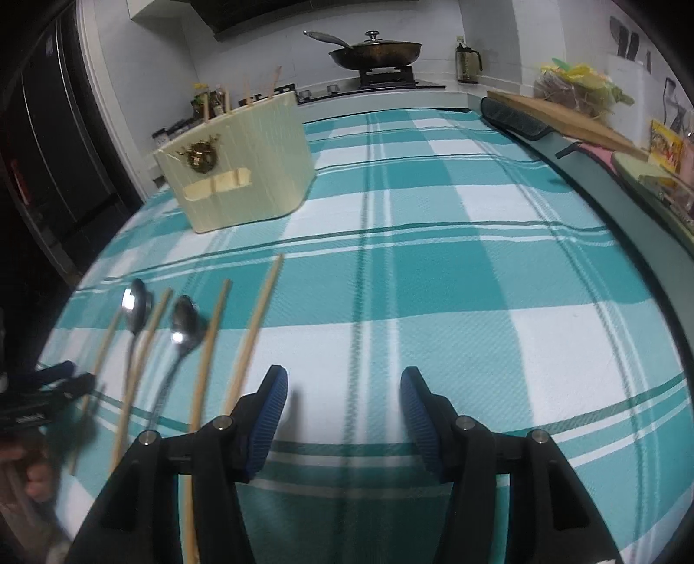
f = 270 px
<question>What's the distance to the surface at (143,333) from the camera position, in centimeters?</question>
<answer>About 20 centimeters</answer>
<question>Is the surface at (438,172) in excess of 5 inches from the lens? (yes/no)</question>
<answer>Yes</answer>
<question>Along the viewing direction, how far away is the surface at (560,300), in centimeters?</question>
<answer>About 14 centimeters</answer>
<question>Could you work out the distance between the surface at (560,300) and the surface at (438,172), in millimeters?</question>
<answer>About 211 millimeters</answer>
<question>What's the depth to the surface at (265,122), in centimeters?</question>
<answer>About 20 centimeters</answer>
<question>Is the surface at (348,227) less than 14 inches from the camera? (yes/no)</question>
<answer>Yes</answer>
